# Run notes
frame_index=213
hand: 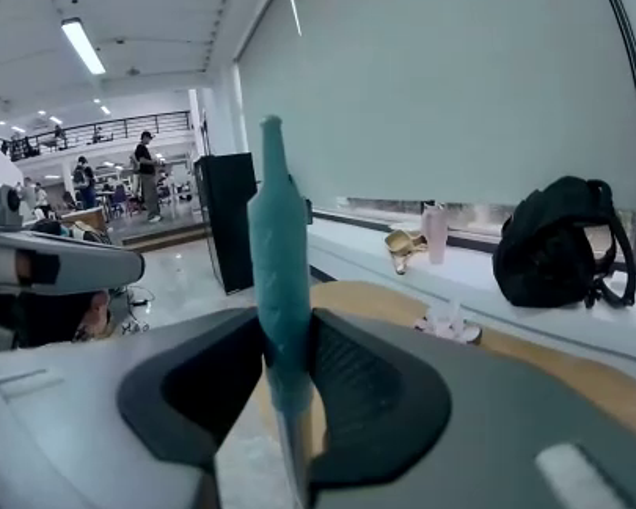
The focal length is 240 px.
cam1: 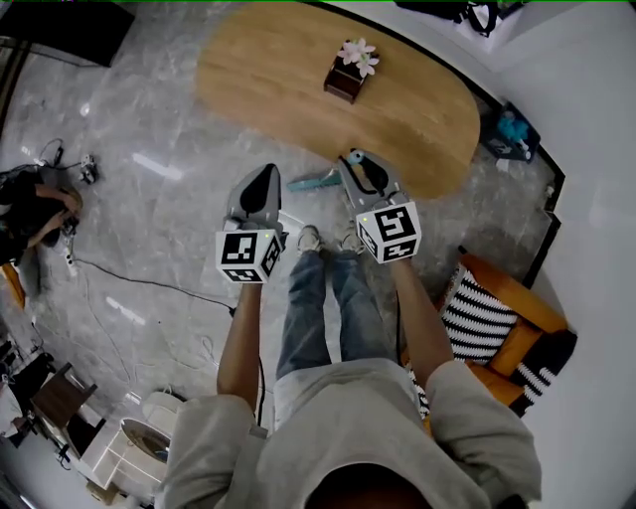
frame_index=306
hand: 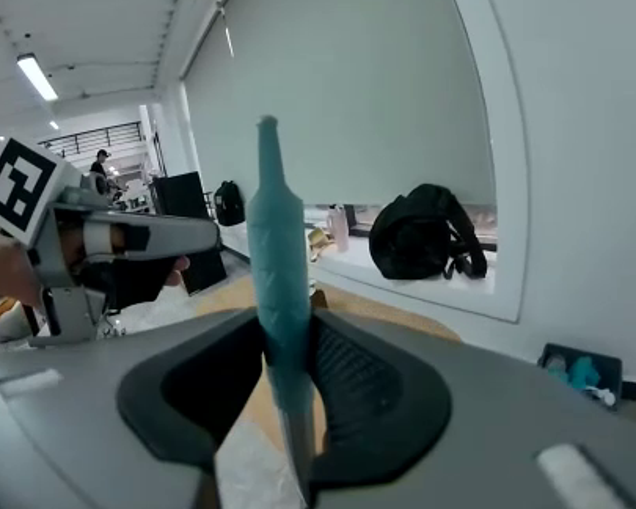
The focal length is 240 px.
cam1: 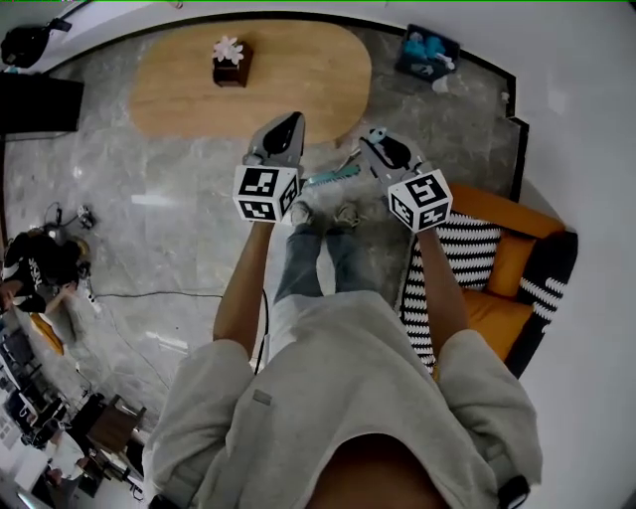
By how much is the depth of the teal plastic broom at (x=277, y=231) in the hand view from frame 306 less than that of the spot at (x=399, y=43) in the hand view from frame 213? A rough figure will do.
725 mm
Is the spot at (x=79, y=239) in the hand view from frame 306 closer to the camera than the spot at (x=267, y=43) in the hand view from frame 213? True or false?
True
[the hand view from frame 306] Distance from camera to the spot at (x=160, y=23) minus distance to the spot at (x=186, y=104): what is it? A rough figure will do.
-1189 mm
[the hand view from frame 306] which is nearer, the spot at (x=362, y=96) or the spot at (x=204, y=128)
The spot at (x=362, y=96)
